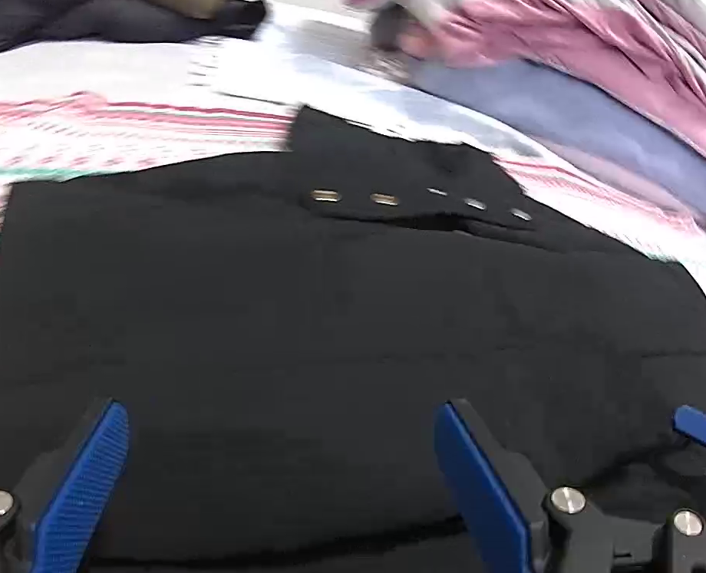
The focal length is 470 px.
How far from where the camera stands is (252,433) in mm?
176

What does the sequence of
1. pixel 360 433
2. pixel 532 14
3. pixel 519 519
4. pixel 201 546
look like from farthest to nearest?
pixel 532 14 > pixel 360 433 > pixel 201 546 > pixel 519 519

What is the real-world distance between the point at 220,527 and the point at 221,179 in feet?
0.780

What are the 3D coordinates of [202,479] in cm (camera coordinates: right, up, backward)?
(-5.3, -7.0, -15.5)

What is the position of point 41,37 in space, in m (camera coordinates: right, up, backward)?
(-0.433, 0.372, -0.503)

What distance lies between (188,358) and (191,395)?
20 millimetres

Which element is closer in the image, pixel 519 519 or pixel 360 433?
pixel 519 519

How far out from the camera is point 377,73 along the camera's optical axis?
0.664 metres

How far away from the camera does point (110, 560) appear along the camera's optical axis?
0.123 metres

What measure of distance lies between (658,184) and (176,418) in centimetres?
84.2

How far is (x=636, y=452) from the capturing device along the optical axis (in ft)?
0.738

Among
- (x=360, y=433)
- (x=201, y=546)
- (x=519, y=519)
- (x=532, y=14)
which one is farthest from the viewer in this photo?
(x=532, y=14)

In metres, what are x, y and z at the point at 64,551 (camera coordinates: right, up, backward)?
(-0.052, -0.050, -0.065)

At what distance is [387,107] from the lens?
1.899ft

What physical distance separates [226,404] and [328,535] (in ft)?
0.223

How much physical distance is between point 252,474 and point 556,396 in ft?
0.569

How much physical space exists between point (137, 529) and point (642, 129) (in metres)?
0.836

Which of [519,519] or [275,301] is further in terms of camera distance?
[275,301]

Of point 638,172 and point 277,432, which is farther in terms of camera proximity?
point 638,172

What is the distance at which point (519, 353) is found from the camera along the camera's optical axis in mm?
260

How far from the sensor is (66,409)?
0.155 meters

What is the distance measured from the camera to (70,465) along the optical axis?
0.261ft

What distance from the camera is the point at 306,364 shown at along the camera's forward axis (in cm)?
21.3
